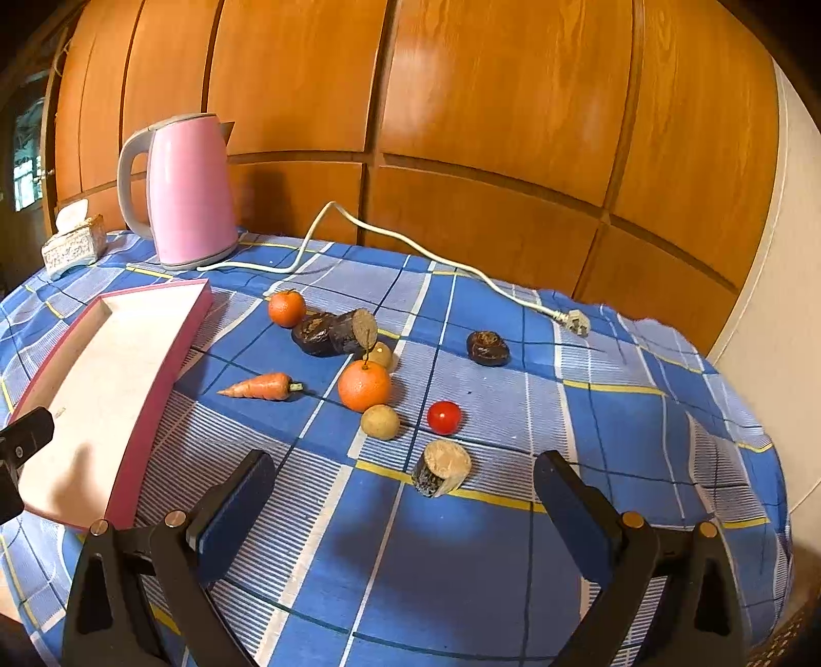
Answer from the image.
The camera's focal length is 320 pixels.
Would pushing the small red fruit at (443, 415) to the left, as seen from the camera, move it toward the carrot?
[a] no
[b] yes
b
Want the carrot closer to the image centre? Push it from which side, left or right?
[a] left
[b] right
a
